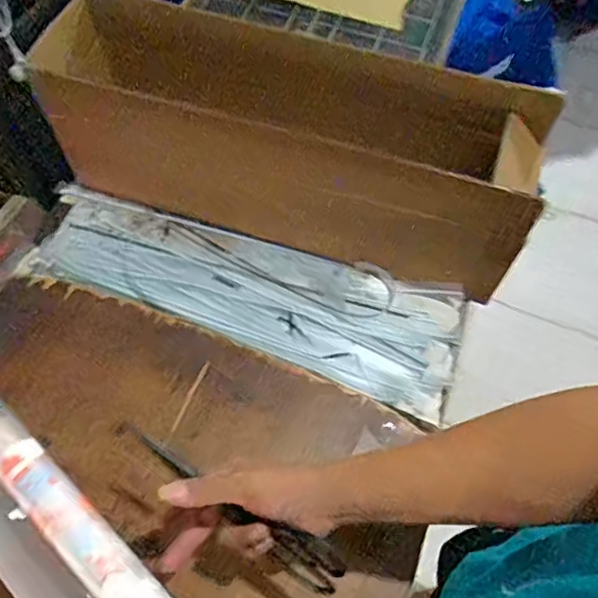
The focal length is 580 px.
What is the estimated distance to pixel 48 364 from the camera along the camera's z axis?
71.6 cm

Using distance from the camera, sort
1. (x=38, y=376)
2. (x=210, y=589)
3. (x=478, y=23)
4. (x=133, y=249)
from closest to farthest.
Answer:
(x=210, y=589) < (x=38, y=376) < (x=133, y=249) < (x=478, y=23)

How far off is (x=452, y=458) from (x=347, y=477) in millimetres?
82

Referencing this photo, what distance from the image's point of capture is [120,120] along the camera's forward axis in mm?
775

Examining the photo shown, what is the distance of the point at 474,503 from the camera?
1.412 ft

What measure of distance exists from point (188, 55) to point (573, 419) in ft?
2.033

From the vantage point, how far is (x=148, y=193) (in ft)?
2.766

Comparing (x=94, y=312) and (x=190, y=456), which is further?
(x=94, y=312)

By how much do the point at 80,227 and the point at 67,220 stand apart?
0.071 feet

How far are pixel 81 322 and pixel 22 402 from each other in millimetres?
121

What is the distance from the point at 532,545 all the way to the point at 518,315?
4.501 feet

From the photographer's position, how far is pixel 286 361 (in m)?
0.727

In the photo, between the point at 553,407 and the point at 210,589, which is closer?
the point at 553,407

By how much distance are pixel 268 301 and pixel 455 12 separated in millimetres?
994

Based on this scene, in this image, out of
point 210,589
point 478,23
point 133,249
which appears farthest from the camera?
point 478,23

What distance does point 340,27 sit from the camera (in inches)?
52.02

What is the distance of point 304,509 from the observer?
462 millimetres

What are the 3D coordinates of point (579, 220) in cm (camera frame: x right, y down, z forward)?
(87.2, -24.4, 182.0)

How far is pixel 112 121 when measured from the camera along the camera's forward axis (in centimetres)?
78.0

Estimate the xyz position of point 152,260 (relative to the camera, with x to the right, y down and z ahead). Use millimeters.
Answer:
(-203, -54, 799)

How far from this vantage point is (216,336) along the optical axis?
0.739 meters

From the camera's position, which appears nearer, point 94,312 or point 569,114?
point 94,312

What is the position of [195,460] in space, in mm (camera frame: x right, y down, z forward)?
(-117, 182, 649)
